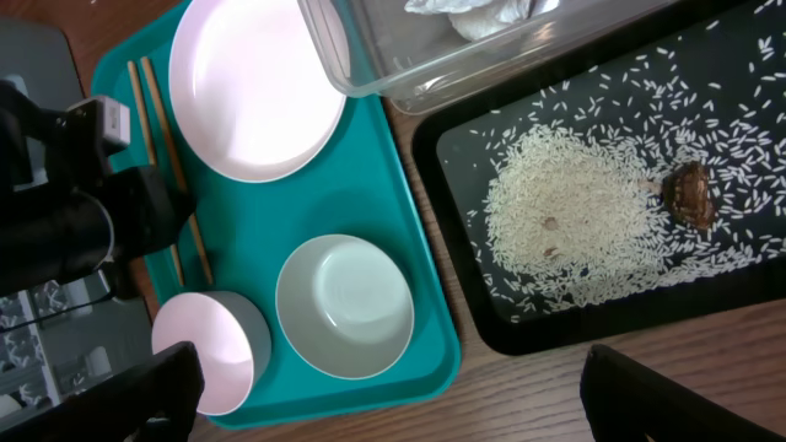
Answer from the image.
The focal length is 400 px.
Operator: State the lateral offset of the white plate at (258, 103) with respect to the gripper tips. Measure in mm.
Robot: left by 123 millimetres
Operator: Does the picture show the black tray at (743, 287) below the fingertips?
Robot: no
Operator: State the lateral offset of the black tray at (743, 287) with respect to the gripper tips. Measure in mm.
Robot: right by 236 millimetres
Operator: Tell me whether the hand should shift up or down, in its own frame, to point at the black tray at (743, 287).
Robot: down
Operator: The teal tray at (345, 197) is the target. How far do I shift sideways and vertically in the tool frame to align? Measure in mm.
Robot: left by 41 millimetres and down by 59 millimetres
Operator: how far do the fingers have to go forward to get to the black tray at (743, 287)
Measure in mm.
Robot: 151 millimetres
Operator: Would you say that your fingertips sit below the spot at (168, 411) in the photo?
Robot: no
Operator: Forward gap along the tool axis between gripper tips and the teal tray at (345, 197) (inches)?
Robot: 10 inches
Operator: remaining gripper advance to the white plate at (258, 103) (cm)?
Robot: 31 centimetres
